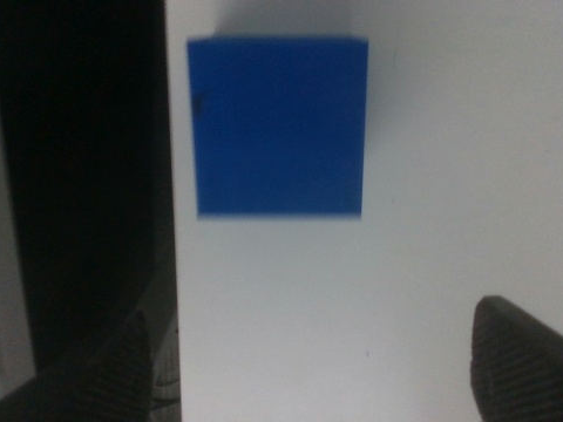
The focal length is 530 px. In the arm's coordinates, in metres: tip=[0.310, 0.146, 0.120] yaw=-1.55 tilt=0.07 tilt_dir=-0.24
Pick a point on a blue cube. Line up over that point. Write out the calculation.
Blue cube: pixel (278, 87)
Spot straight below the gripper: (302, 211)
Error right in the picture ≈ -0.007 m
Error up in the picture ≈ 0.055 m
Picture right, in the arm's axes = (cos(yaw), sin(yaw)) = (cos(-1.55), sin(-1.55)) = (0.021, -1.000)
Picture up, in the arm's axes = (-sin(yaw), cos(yaw)) = (1.000, 0.021)
Move = error right · picture right + error up · picture up = -0.007 · (0.021, -1.000) + 0.055 · (1.000, 0.021) = (0.055, 0.008) m
New position = tip + move = (0.310, 0.146) + (0.055, 0.008) = (0.365, 0.154) m
Length of the move = √(0.055² + 0.008²) = 0.056 m
Already lined up (within 0.02 m)? 0.056 ≥ 0.02, so no
